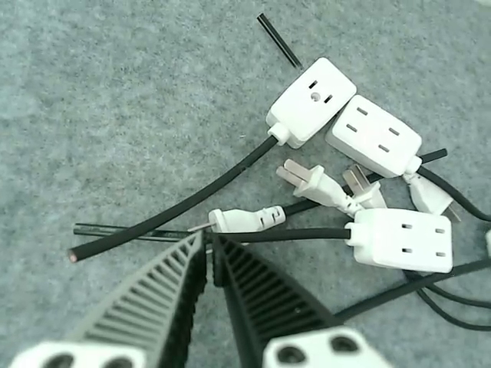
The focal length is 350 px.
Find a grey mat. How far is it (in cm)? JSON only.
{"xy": [100, 92], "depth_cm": 18.7}
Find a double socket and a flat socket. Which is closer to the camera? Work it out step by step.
Double socket: pixel (374, 137), depth ≈ 20.2 cm
Flat socket: pixel (400, 239), depth ≈ 17.2 cm
Comparison: 17.2 < 20.2
Answer: flat socket
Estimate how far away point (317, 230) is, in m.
0.171
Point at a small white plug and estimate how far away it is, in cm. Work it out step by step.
Pixel: (241, 221)
Edges: (210, 222), (286, 217)
Apparent size = sqrt((286 - 210)^2 + (222 - 217)^2) = 76 px
Physical size ≈ 4.1 cm
Depth = focal length * physical size / apparent size = 350 * 4.1 / 76 = 18.9 cm
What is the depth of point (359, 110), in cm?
20.3
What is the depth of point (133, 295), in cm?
8.9
